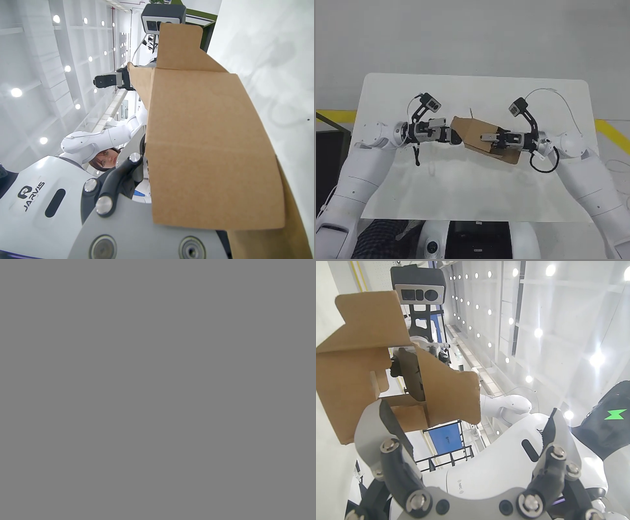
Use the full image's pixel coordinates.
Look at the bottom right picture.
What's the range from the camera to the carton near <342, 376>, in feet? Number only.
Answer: 0.3
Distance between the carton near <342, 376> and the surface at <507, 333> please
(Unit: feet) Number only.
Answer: 20.1
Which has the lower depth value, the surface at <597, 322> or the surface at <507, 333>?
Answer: surface at <597, 322>
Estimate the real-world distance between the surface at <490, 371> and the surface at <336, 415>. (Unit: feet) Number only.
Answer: 22.7
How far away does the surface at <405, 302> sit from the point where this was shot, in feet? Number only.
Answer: 0.7
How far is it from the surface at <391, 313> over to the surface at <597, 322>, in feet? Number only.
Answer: 14.9
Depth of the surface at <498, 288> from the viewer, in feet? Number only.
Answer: 17.3
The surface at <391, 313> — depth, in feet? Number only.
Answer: 0.3
